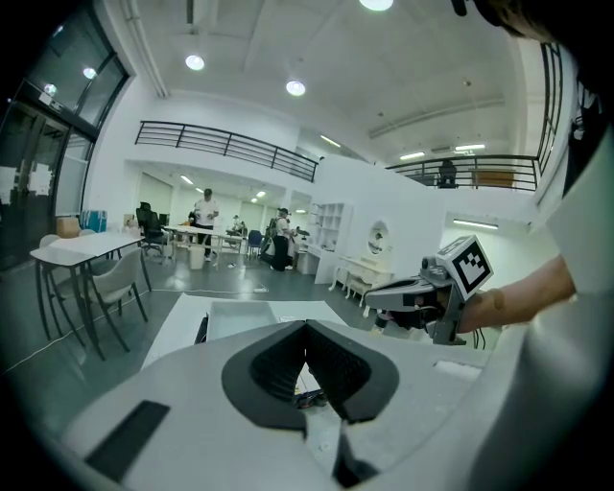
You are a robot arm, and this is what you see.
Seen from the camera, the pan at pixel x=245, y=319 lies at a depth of 0.36 metres.
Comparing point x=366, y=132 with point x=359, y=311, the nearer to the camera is point x=359, y=311.
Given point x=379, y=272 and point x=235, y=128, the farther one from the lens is point x=235, y=128.
